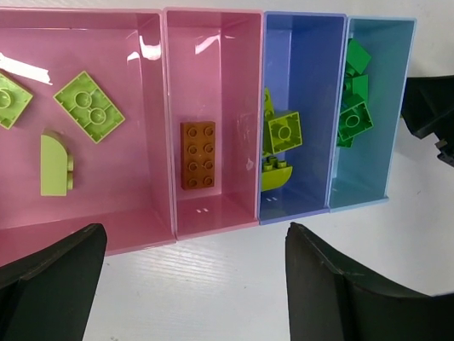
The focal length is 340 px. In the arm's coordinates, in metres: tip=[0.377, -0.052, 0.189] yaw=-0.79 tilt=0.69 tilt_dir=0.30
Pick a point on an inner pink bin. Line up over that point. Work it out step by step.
Inner pink bin: at (214, 47)
Where the gripper would land: (121, 164)
Gap right in the image: about 0.086 m
Gap up in the image: about 0.102 m
Image right, in the arm's axes = (cos(yaw), sin(yaw)) = (cos(-0.79), sin(-0.79)) = (0.704, -0.710)
Image up, in the arm's axes = (-sin(yaw), cos(yaw)) = (0.710, 0.704)
Move = gap right * image right + gap up * image up = 0.086 * (0.704, -0.710) + 0.102 * (0.710, 0.704) = (0.133, 0.011) m
Goal = tip + move = (0.377, -0.052) + (0.133, 0.011) = (0.510, -0.041) m
Length of the move = sqrt(0.133^2 + 0.011^2) = 0.133 m
Already lined up (within 0.02 m)? 0.133 >= 0.02, so no
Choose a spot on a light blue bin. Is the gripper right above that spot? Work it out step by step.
Light blue bin: at (361, 167)
Where the gripper would land: (121, 164)
Gap right in the image: about 0.247 m
Gap up in the image: about -0.011 m
Image right, in the arm's axes = (cos(yaw), sin(yaw)) = (cos(-0.79), sin(-0.79)) = (0.704, -0.710)
Image up, in the arm's axes = (-sin(yaw), cos(yaw)) = (0.710, 0.704)
Move = gap right * image right + gap up * image up = 0.247 * (0.704, -0.710) + (-0.011) * (0.710, 0.704) = (0.166, -0.183) m
Goal = tip + move = (0.377, -0.052) + (0.166, -0.183) = (0.543, -0.235) m
Length of the move = sqrt(0.166^2 + (-0.183)^2) = 0.247 m
Lined up (within 0.02 m)? 0.247 >= 0.02, so no
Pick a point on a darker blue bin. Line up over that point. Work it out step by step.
Darker blue bin: at (304, 43)
Where the gripper would land: (121, 164)
Gap right in the image: about 0.167 m
Gap up in the image: about 0.108 m
Image right, in the arm's axes = (cos(yaw), sin(yaw)) = (cos(-0.79), sin(-0.79)) = (0.704, -0.710)
Image up, in the arm's axes = (-sin(yaw), cos(yaw)) = (0.710, 0.704)
Move = gap right * image right + gap up * image up = 0.167 * (0.704, -0.710) + 0.108 * (0.710, 0.704) = (0.194, -0.043) m
Goal = tip + move = (0.377, -0.052) + (0.194, -0.043) = (0.571, -0.095) m
Length of the move = sqrt(0.194^2 + (-0.043)^2) = 0.199 m
Already lined up (within 0.02 m)? 0.199 >= 0.02, so no
